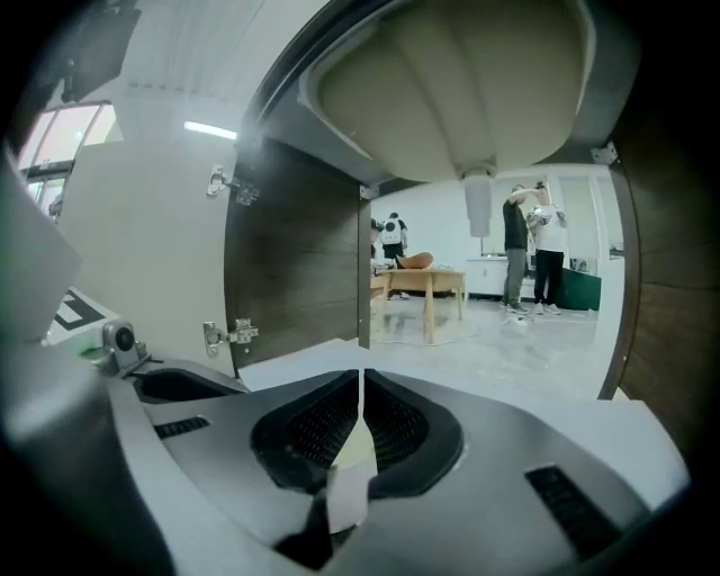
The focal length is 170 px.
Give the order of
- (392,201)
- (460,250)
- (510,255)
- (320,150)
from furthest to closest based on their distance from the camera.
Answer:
(392,201) > (460,250) > (510,255) > (320,150)

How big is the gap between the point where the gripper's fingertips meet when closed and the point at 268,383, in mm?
276

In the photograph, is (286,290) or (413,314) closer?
(286,290)

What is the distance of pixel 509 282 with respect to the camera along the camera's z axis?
178.6cm

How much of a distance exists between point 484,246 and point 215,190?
12.839 ft

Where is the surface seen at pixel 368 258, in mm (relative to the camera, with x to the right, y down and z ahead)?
(24, -109, 600)

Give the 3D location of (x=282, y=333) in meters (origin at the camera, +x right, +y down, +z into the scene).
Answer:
(-0.192, 0.110, 0.385)

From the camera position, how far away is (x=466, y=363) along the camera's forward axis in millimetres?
715

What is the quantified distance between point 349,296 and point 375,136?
42.7 centimetres

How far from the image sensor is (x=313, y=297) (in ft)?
1.46

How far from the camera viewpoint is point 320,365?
36.2 cm

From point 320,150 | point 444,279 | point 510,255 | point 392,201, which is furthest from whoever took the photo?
point 392,201

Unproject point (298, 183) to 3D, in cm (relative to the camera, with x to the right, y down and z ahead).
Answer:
(-16.1, -26.8, 37.8)

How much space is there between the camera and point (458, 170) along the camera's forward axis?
21.9 centimetres

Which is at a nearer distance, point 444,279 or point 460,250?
point 444,279

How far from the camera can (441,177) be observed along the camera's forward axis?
0.893 ft

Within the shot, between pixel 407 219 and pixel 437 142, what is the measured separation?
4.15 metres

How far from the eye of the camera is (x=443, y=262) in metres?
3.47

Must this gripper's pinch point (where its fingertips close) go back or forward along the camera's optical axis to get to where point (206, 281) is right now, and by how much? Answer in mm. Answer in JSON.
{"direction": "forward", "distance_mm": 134}

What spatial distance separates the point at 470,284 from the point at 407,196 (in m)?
2.63

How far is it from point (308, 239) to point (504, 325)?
1.74 m

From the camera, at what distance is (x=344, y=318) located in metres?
0.54

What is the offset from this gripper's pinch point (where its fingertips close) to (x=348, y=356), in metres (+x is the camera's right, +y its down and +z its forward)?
(-0.028, 0.120, 0.310)

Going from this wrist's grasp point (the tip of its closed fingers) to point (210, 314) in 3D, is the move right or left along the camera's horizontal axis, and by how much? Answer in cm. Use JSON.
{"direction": "left", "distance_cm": 26.9}

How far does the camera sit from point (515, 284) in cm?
169.5

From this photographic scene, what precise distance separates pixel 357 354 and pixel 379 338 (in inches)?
28.10

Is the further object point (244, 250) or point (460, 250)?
point (460, 250)
